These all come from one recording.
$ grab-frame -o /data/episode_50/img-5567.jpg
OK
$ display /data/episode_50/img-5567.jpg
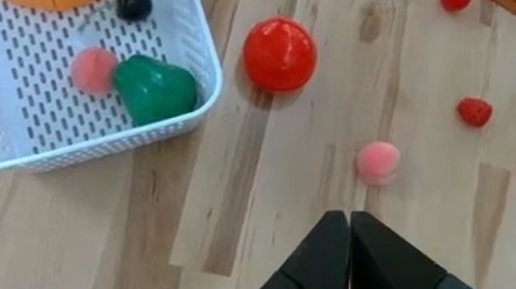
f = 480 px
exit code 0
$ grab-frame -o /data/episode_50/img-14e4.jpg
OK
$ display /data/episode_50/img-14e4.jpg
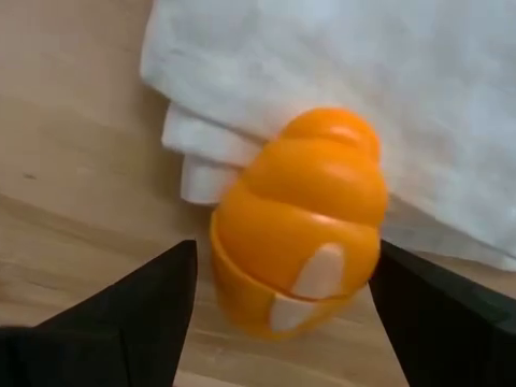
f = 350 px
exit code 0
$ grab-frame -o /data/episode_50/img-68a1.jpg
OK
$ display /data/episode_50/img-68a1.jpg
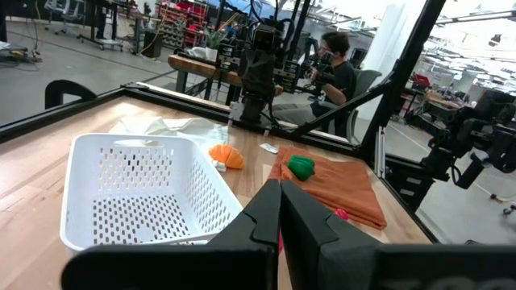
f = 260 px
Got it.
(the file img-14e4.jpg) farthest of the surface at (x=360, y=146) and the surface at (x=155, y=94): The surface at (x=155, y=94)
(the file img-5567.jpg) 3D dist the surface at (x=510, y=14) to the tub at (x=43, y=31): 39 centimeters
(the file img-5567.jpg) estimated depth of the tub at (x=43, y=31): 36 centimeters
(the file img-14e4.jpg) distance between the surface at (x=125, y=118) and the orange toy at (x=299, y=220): 6 centimeters
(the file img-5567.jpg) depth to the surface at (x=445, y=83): 40 centimeters
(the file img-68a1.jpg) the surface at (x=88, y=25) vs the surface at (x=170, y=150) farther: The surface at (x=88, y=25)
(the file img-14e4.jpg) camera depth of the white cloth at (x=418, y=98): 9 centimeters
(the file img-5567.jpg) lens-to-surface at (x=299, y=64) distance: 34 centimeters
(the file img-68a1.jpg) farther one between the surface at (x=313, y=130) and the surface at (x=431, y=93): The surface at (x=431, y=93)
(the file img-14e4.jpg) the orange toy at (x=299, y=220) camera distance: 8 centimeters
